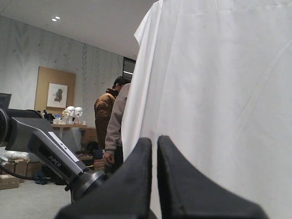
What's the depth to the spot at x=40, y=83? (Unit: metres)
That's 5.01 m.
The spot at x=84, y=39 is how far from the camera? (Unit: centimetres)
I'd estimate 535 cm.
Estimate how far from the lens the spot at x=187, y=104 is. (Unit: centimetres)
It's about 88 cm away.
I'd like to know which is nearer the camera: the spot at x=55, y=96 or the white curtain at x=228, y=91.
Should be the white curtain at x=228, y=91.
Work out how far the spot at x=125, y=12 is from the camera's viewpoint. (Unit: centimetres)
It's 403 cm away.
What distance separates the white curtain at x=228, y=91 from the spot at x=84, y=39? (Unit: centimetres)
It comes to 508 cm.
